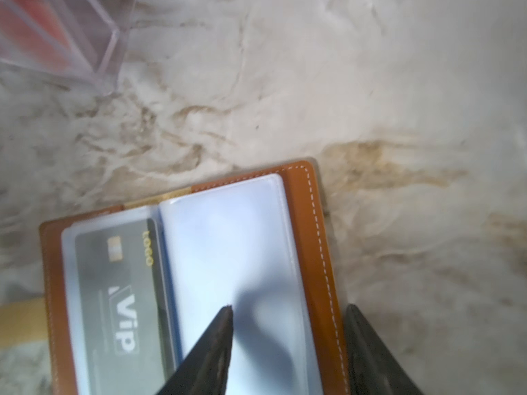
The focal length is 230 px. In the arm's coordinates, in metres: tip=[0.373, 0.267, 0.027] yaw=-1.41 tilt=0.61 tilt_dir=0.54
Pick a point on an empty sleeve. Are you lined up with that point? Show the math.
Empty sleeve: at (232, 240)
Where the gripper would land if lowered straight down: (287, 316)
Offset right in the image ≈ -0.025 m
Offset up in the image ≈ 0.029 m
Image right, in the arm's axes = (cos(yaw), sin(yaw)) = (cos(-1.41), sin(-1.41)) = (0.160, -0.987)
Image up, in the arm's axes = (-sin(yaw), cos(yaw)) = (0.987, 0.160)
Move = offset right × image right + offset up × image up = -0.025 × (0.160, -0.987) + 0.029 × (0.987, 0.160) = (0.025, 0.029) m
Target = tip + move = (0.373, 0.267) + (0.025, 0.029) = (0.398, 0.296) m
Distance to move = √(0.025² + 0.029²) = 0.038 m
Lined up (within 0.02 m)? 0.038 ≥ 0.02, so no
